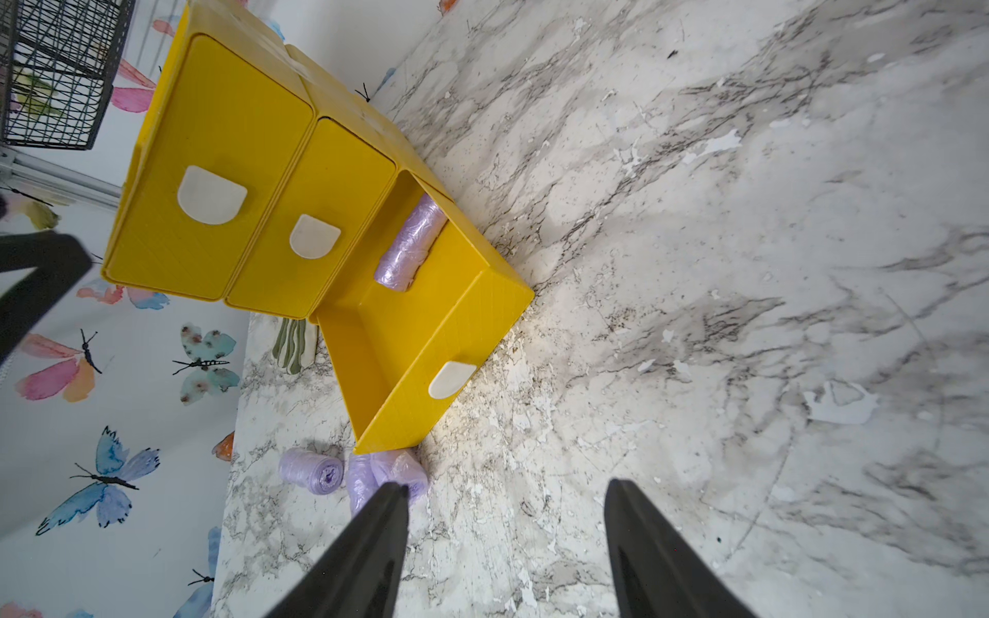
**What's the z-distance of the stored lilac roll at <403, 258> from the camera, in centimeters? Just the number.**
35.0

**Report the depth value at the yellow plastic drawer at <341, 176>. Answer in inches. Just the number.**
11.4

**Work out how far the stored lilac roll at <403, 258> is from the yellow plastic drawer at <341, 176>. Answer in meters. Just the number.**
0.090

